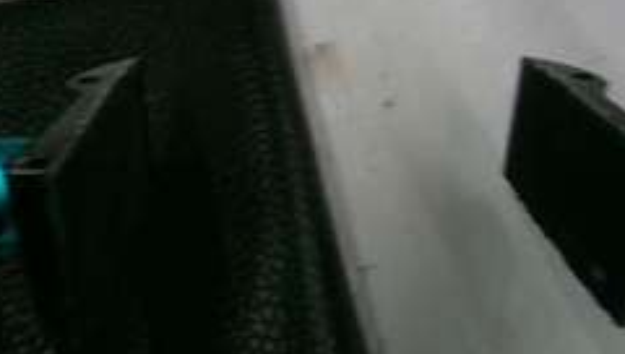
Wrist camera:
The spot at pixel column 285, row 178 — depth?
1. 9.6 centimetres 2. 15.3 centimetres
1.
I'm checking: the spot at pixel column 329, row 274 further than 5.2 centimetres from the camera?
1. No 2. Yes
2.
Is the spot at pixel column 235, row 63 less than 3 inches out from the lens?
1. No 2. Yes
1.
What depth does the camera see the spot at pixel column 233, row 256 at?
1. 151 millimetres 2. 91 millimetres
2.
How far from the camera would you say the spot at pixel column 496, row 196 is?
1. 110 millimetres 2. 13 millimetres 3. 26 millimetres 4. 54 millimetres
1.
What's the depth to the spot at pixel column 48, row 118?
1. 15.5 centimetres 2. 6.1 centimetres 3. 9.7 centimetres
3.
